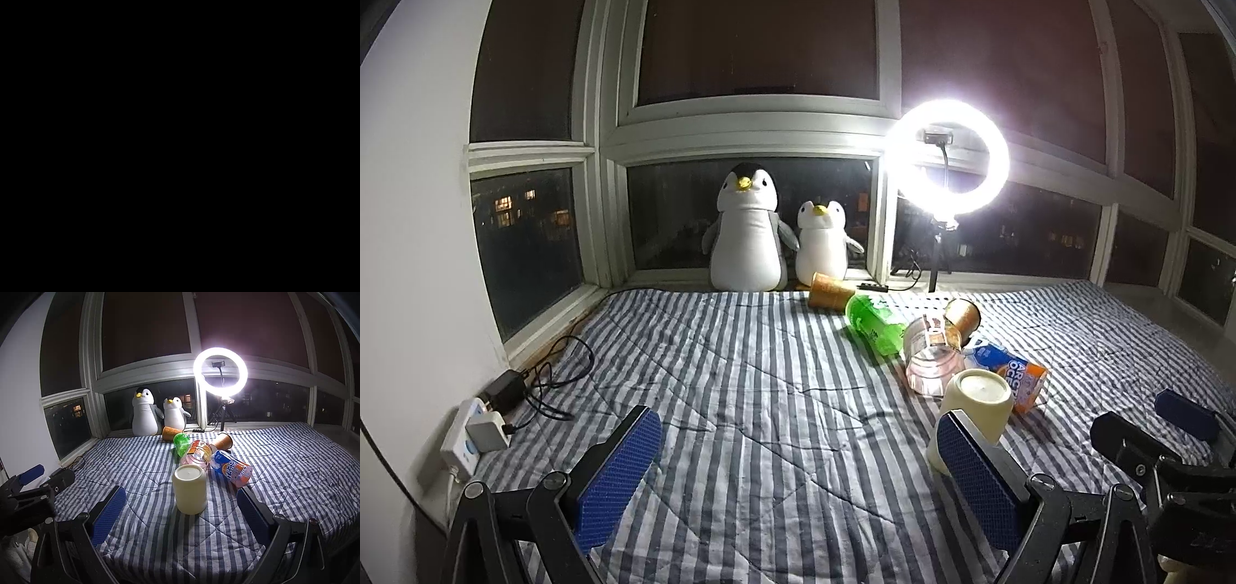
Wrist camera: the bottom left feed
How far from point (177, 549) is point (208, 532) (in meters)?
0.07

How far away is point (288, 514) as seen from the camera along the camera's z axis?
224mm

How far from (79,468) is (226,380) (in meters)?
0.87

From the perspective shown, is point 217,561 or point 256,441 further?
point 256,441

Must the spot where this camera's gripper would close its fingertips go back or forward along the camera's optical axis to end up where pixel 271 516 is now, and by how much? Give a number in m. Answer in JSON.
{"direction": "back", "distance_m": 0.063}

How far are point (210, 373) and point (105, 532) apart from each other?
78.5 cm

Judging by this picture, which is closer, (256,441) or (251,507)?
(251,507)

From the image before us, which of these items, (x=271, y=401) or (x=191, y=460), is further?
(x=271, y=401)

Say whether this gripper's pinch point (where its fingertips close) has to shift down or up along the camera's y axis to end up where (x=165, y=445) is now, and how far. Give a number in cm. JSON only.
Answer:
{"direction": "up", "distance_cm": 4.8}

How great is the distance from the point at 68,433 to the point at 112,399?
0.40 meters

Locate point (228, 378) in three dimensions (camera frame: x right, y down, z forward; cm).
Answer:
(26.1, -38.0, 66.3)

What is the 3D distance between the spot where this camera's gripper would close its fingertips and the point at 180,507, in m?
0.19

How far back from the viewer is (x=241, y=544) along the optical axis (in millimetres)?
202

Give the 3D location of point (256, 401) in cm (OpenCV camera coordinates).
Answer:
(49.4, -30.2, 76.7)

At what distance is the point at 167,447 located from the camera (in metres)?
0.63

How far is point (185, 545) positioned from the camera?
0.22m

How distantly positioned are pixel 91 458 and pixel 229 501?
64.5 cm

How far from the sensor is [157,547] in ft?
0.71

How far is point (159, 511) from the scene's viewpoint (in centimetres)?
30.6

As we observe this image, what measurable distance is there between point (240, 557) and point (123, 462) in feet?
1.72

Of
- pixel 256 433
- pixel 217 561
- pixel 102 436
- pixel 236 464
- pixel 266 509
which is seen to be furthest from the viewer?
pixel 102 436

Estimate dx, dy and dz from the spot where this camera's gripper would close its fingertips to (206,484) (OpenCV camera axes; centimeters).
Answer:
(5.1, 4.0, 14.9)

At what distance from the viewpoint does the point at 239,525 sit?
0.24 metres

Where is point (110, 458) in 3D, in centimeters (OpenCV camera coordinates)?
(-32.8, 4.9, 58.1)

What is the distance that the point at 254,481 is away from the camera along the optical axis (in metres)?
0.36

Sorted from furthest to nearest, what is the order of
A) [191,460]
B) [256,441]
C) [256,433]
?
1. [256,433]
2. [256,441]
3. [191,460]

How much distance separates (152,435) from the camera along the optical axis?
2.539ft
